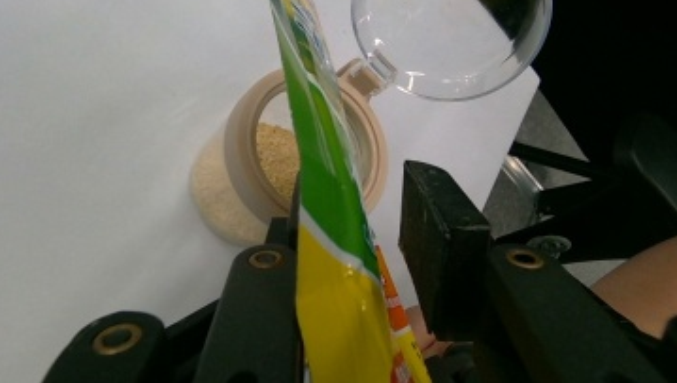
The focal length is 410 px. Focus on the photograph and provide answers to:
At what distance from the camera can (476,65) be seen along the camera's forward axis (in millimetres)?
182

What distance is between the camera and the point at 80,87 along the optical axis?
0.223m

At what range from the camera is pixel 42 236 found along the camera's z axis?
0.665ft

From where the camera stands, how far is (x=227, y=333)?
0.058m

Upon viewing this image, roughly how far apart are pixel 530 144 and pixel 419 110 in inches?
52.14

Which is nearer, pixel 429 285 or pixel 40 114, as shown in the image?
pixel 429 285

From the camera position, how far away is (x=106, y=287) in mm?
213

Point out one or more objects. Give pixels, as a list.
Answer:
- jar (276,159)

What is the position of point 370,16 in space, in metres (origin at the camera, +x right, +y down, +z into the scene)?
(0.014, -0.077, 0.179)

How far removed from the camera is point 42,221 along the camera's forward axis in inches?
8.02

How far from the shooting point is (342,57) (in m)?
0.323

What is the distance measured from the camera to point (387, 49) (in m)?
0.190

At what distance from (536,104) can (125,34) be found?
5.301 ft

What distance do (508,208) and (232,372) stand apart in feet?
4.844

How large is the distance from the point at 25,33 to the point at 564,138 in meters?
1.745

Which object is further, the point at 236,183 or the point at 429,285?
the point at 236,183

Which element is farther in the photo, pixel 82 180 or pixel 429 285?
pixel 82 180

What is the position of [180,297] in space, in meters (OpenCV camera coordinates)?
(-0.091, 0.060, 0.231)
